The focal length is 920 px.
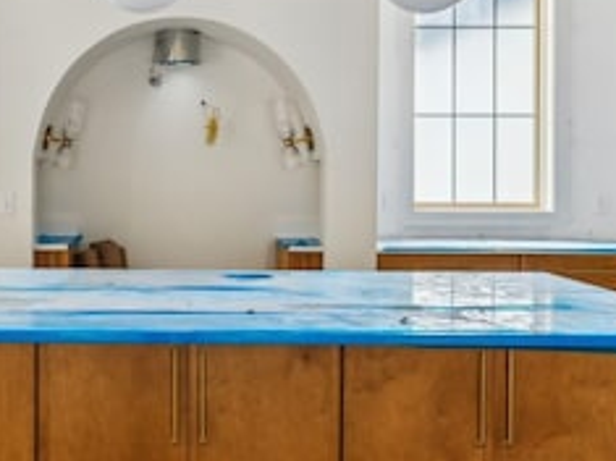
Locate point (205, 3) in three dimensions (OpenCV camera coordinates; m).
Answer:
(-0.58, -1.28, 5.11)

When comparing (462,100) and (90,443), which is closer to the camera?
(90,443)

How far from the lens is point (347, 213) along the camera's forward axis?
17.4ft

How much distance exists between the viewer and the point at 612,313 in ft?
9.53

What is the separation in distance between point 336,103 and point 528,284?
6.73 feet

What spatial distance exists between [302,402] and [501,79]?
3.79 meters

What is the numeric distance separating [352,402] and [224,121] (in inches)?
123

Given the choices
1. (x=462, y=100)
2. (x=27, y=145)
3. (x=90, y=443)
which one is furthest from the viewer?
(x=462, y=100)

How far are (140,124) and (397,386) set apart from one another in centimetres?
320

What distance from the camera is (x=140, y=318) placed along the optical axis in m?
2.53

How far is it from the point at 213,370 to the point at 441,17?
3.82 metres

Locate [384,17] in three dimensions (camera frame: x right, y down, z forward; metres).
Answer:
(0.46, -1.35, 5.88)

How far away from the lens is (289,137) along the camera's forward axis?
18.7ft

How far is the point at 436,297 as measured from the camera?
10.3 ft

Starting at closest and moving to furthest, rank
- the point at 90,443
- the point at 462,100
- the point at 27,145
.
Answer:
the point at 90,443 < the point at 27,145 < the point at 462,100

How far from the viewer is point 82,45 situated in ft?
16.5

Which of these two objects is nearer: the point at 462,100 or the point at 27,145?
the point at 27,145

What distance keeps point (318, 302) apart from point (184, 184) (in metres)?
2.99

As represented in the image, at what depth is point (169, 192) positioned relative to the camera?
18.8ft

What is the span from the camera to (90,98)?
5588 millimetres

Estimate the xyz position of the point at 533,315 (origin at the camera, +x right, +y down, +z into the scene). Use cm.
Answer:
(63, 24, 281)

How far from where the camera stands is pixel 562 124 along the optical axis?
6.15 meters

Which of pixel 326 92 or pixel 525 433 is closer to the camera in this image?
pixel 525 433
